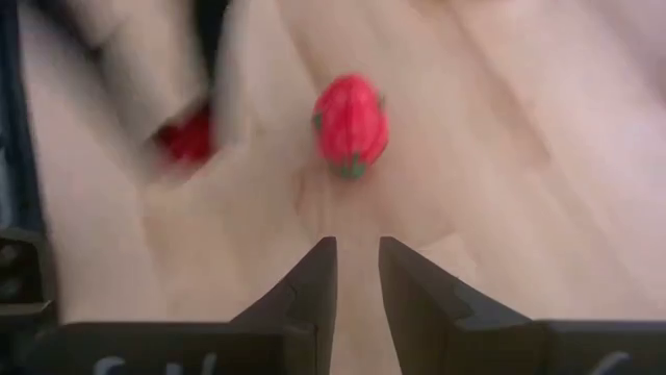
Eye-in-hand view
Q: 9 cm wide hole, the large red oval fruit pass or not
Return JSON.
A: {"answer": true}
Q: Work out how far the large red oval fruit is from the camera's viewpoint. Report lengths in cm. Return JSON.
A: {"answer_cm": 19.5}
